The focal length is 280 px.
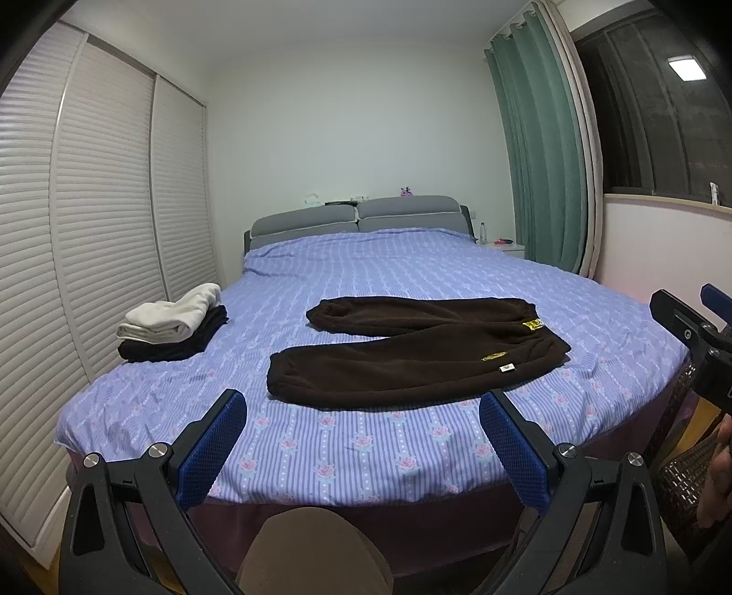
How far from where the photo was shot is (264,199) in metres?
2.316

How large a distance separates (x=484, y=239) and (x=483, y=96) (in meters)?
1.521

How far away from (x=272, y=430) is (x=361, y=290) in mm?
613

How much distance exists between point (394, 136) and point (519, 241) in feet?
5.057

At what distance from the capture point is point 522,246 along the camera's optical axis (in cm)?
226.1

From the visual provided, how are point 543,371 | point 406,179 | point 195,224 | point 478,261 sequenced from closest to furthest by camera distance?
point 543,371
point 478,261
point 195,224
point 406,179

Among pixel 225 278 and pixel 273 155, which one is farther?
pixel 225 278

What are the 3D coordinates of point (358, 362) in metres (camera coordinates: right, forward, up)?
(-0.006, 0.471, -0.088)

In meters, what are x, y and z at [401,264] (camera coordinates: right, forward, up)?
(0.184, 1.287, 0.214)

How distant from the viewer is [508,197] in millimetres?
2325

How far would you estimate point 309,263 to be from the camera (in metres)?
1.510

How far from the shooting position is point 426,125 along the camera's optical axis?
2.146m

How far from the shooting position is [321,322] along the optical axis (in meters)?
0.655

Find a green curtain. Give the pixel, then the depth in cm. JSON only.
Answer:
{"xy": [540, 160], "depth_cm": 168.1}

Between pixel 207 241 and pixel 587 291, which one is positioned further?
pixel 207 241

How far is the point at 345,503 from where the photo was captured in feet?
0.890

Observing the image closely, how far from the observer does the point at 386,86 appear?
6.630 ft

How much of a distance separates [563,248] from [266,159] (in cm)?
260.8

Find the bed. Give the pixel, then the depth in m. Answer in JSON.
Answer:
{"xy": [366, 457], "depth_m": 0.317}
